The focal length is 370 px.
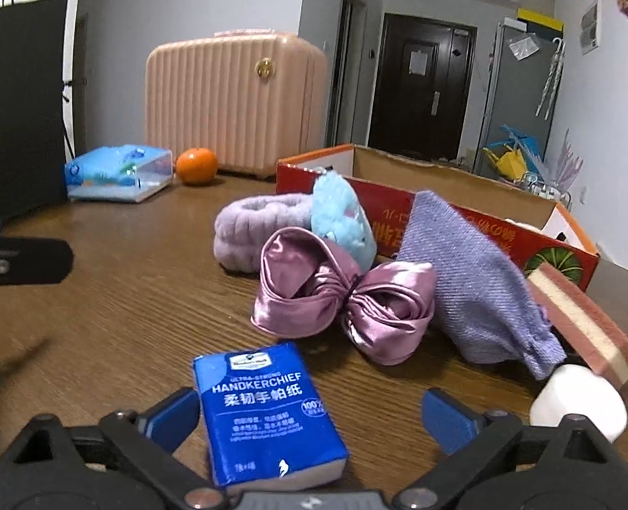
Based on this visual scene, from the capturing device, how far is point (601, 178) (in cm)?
122.6

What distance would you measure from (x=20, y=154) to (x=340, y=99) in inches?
146.29

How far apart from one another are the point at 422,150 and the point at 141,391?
15.755 feet

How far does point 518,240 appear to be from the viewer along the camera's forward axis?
0.927 feet

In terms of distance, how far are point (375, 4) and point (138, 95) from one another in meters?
2.89

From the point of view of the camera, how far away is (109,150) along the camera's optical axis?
1.526 ft

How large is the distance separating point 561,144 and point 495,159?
556mm

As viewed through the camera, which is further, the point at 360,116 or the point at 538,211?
the point at 360,116

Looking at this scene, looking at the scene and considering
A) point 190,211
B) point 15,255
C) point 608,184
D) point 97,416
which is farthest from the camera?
point 608,184

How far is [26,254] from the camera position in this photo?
0.11 meters

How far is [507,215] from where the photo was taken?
47.8 centimetres

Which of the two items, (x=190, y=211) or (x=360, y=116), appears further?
(x=360, y=116)

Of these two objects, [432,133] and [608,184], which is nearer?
[608,184]

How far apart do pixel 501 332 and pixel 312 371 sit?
0.382 feet

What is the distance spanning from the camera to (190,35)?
8.751 ft

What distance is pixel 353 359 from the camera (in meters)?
0.21

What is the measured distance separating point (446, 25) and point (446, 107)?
3.677ft

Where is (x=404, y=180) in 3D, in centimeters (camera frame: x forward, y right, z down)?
(53.3, 13.5, -11.4)

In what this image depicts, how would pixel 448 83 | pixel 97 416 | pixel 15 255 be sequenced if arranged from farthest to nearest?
1. pixel 448 83
2. pixel 97 416
3. pixel 15 255

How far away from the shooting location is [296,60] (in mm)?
477

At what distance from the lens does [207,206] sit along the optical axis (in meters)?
0.44

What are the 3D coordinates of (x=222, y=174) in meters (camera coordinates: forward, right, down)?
(0.587, -0.151, -0.137)

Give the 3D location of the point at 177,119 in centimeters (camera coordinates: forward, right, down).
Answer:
(56.7, -23.0, -23.8)
